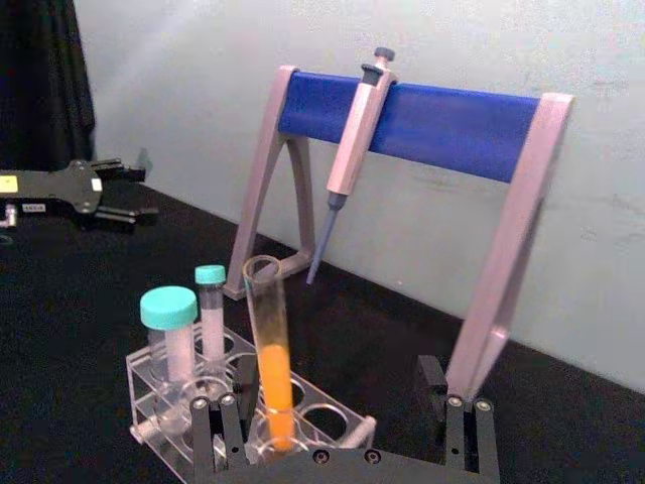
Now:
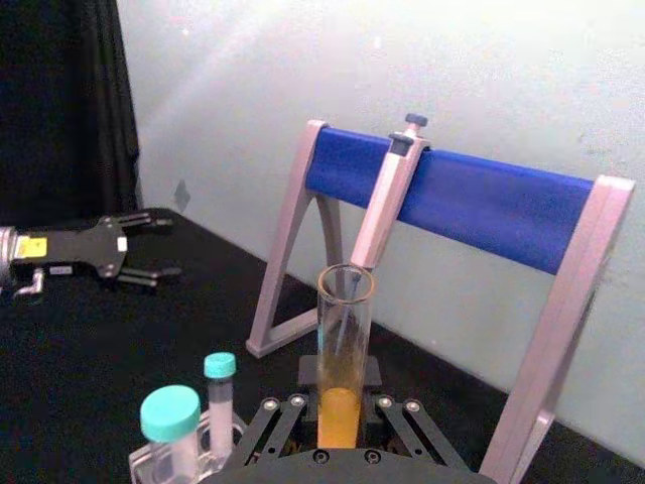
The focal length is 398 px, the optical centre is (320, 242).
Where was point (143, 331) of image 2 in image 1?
[116, 281]
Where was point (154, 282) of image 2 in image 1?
[133, 220]
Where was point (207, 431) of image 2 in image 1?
[199, 338]
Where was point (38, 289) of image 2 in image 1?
[12, 224]
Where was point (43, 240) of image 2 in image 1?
[13, 178]
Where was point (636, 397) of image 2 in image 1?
[574, 307]
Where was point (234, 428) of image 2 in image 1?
[225, 336]
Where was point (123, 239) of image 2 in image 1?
[97, 180]
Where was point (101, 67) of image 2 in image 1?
[50, 27]
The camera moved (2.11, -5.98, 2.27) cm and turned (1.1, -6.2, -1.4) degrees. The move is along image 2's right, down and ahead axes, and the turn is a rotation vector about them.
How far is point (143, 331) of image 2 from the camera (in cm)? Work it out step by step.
Same point in image 1: (116, 281)
Lens distortion: small
Corrected for the turn = (116, 281) rotated by (-1.1, 6.2, 1.4) degrees = (166, 282)
Parallax in y = 282 − 331 = -49 px
Pixels from centre = 282 − 242 = 40 px
Depth = (focal length × move down − pixels from centre × move ahead) / parallax = (398 × (-5.98) − 40 × 2.27) / (-49) = (-2380.04 − 90.8) / (-49) = -2470.84 / (-49) = 50.4 cm
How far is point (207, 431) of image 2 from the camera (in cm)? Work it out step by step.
Same point in image 1: (199, 338)
Lens distortion: small
Corrected for the turn = (199, 338) rotated by (-1.1, 6.2, 1.4) degrees = (242, 341)
Parallax in y = 341 − 431 = -90 px
Pixels from centre = 341 − 242 = 99 px
Depth = (focal length × move down − pixels from centre × move ahead) / parallax = (398 × (-5.98) − 99 × 2.27) / (-90) = (-2380.04 − 224.73) / (-90) = -2604.77 / (-90) = 28.9 cm
